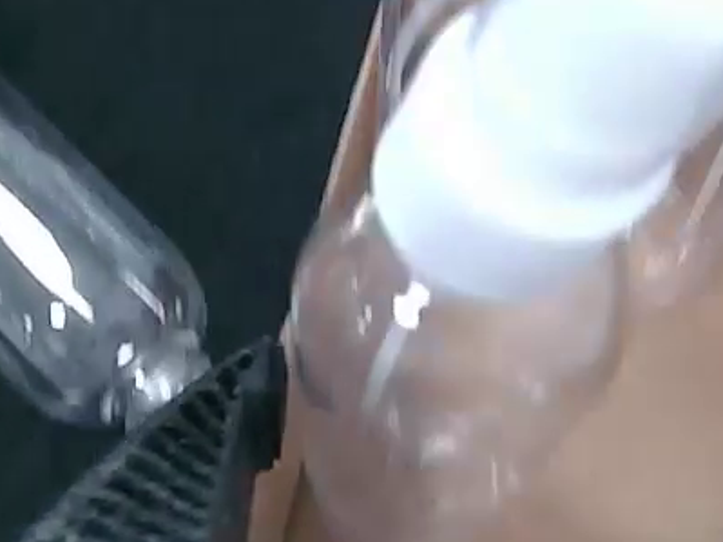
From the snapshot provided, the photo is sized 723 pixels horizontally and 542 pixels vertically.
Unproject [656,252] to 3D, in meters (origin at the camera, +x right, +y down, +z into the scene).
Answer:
(0.070, -0.004, 0.194)

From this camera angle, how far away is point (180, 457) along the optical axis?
10.4 cm

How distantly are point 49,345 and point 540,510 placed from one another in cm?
10.5

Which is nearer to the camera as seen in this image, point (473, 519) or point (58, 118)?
point (473, 519)

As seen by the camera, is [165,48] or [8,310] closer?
[8,310]

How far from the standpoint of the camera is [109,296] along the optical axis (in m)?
0.165

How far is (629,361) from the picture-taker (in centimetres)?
18.4

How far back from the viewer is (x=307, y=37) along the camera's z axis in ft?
0.743

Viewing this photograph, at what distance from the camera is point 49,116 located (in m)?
0.213

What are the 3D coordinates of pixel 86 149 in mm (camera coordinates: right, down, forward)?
(-69, -31, 209)

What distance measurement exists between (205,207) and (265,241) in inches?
0.70

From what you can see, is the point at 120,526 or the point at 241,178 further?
the point at 241,178

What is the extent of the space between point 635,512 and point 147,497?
11.1 cm

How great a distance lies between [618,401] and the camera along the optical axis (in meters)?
0.180

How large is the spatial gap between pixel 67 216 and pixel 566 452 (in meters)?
0.116

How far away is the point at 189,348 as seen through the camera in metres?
0.163

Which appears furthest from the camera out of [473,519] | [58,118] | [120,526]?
[58,118]

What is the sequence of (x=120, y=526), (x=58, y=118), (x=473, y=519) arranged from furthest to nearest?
(x=58, y=118) > (x=473, y=519) > (x=120, y=526)

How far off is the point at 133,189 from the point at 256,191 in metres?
0.030

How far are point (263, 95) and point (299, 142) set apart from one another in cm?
1.8

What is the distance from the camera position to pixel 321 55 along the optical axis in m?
0.223

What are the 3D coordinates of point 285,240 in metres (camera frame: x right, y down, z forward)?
(-0.018, -0.007, 0.198)

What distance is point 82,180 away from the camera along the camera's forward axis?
181 mm
